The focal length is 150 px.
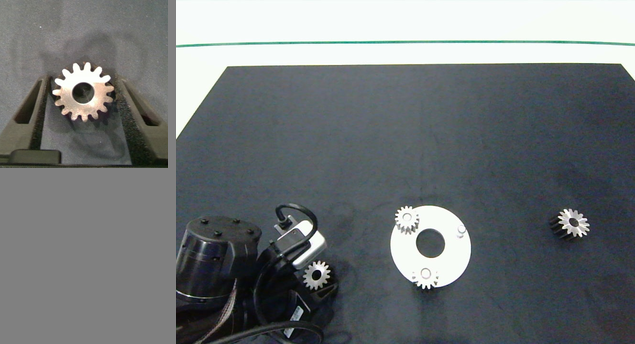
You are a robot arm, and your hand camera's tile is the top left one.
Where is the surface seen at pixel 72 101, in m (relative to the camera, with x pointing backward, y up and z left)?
(-0.104, -0.012, 0.008)

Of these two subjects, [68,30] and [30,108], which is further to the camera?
[68,30]

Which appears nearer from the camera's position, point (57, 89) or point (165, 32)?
point (57, 89)

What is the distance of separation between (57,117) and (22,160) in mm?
75

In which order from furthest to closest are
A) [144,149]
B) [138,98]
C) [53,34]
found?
[53,34], [138,98], [144,149]

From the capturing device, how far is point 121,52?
5.11 inches

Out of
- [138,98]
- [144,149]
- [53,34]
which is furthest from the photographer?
[53,34]

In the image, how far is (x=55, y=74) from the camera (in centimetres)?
12.7

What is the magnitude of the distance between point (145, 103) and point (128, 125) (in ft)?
0.057

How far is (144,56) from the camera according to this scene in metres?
0.133

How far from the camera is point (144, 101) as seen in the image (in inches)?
3.86

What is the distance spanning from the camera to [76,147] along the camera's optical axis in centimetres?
14.1

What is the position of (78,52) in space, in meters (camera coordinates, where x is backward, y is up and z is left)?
(-0.126, 0.026, 0.005)

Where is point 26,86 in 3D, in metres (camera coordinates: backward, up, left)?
(-0.126, -0.002, 0.050)

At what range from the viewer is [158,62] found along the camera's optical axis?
13.5 cm

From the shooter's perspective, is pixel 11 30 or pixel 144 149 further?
pixel 11 30

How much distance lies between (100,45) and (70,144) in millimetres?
92

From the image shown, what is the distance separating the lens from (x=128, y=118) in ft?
0.305

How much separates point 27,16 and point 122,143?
13.9 cm

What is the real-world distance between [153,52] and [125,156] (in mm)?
98

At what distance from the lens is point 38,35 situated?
0.120m

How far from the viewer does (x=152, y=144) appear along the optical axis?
0.072 meters

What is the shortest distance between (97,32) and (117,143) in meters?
0.101
